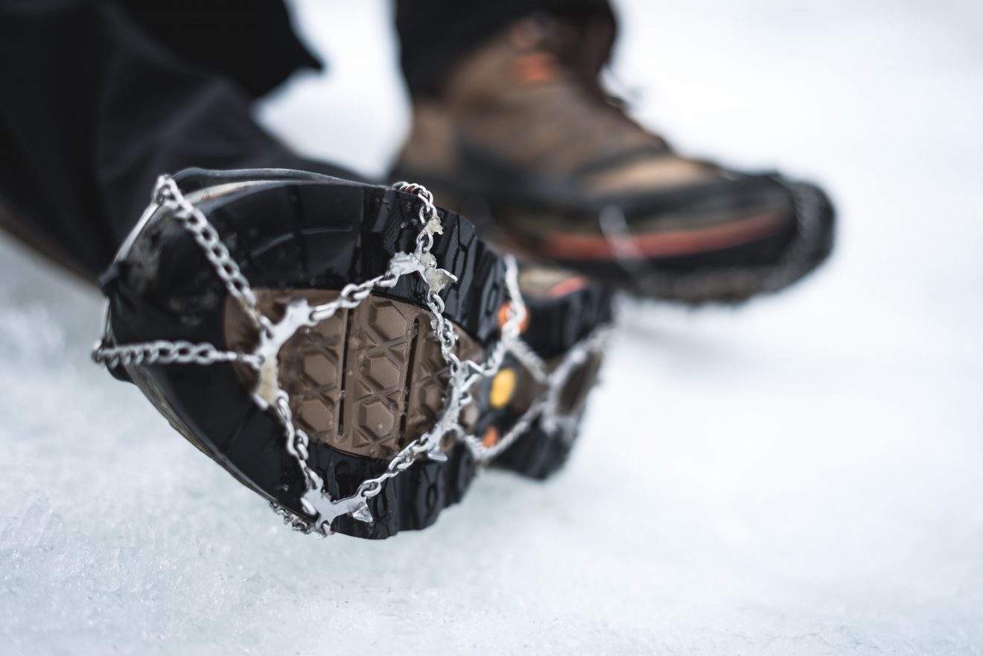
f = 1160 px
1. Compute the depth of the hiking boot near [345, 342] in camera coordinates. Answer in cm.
34.1 cm
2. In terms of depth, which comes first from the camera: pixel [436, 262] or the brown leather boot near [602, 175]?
pixel [436, 262]
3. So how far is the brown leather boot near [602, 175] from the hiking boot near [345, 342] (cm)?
37.1 cm
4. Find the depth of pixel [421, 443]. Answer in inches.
14.3 in
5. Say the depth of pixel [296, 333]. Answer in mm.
331 mm
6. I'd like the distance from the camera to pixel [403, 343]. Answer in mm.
350 mm
